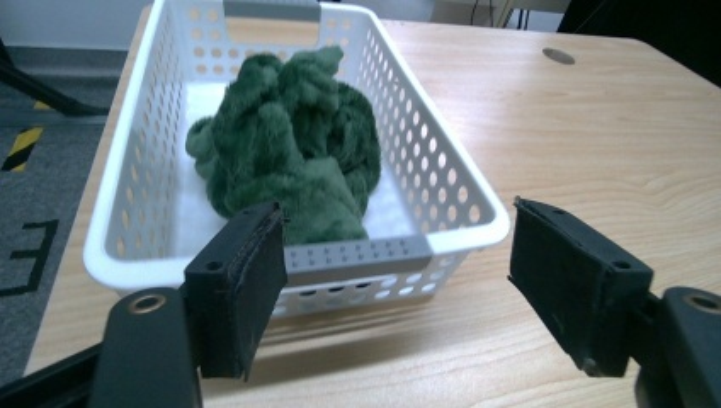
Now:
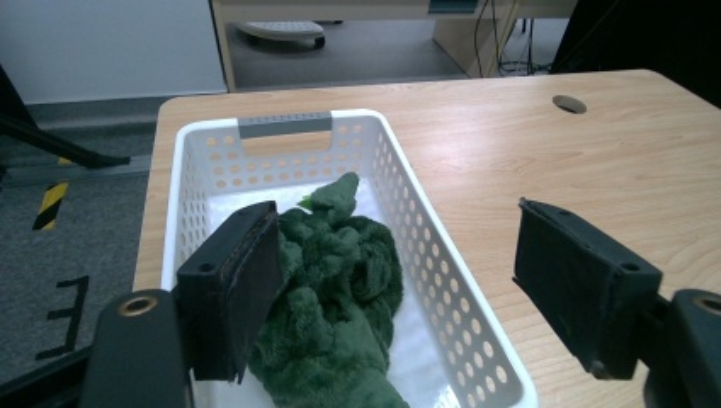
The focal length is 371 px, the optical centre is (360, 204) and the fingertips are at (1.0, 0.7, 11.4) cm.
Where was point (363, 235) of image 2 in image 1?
[343, 96]
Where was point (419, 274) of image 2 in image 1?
[399, 159]
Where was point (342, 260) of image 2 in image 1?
[320, 93]
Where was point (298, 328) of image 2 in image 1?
[267, 137]
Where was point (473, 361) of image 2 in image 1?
[447, 218]
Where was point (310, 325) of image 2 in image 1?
[280, 136]
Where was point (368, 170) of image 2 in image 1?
[354, 71]
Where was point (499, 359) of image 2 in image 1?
[474, 200]
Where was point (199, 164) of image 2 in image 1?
[179, 39]
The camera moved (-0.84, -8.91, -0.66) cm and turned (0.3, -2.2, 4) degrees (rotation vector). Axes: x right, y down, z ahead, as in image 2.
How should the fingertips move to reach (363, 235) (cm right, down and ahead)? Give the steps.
Match in image 1: (343, 96)
Lens distortion: small
Corrected for the turn = (343, 96) rotated by (-0.3, 2.2, -4) degrees = (350, 99)
Shift in y = 99 - 235 = -136 px
Pixels from centre = 99 - 204 = -105 px
Depth = (focal length * move down - pixels from centre * move ahead) / shift = (371 * (-8.91) - (-105) * (-0.66)) / (-136) = (-3305.61 - 69.3) / (-136) = -3374.91 / (-136) = 24.8 cm
Right of the camera = (x - centre x) * depth / focal length = (363 - 360) * 24.8 / 371 = 0.2 cm
Down from the camera = (y - centre y) * depth / focal length = (235 - 204) * 24.8 / 371 = 2.1 cm
Offset = (right, down, depth) - fingertips = (0.2, 2.1, 24.8) - (1.0, 0.7, 11.4) = (-0.8, 1.4, 13.4) cm
If I closed now, would that point be between the fingertips? no
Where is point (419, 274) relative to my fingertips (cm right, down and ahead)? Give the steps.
Match in image 1: (399, 159)
Lens distortion: small
Corrected for the turn = (399, 159) rotated by (-0.3, 2.2, -4) degrees = (410, 158)
Shift in y = 158 - 274 = -116 px
Pixels from centre = 158 - 204 = -46 px
Depth = (focal length * move down - pixels from centre * move ahead) / shift = (371 * (-8.91) - (-46) * (-0.66)) / (-116) = (-3305.61 - 30.36) / (-116) = -3335.97 / (-116) = 28.8 cm
Right of the camera = (x - centre x) * depth / focal length = (419 - 360) * 28.8 / 371 = 4.6 cm
Down from the camera = (y - centre y) * depth / focal length = (274 - 204) * 28.8 / 371 = 5.4 cm
Offset = (right, down, depth) - fingertips = (4.6, 5.4, 28.8) - (1.0, 0.7, 11.4) = (3.6, 4.7, 17.4) cm
If I closed now, would that point be between the fingertips? no
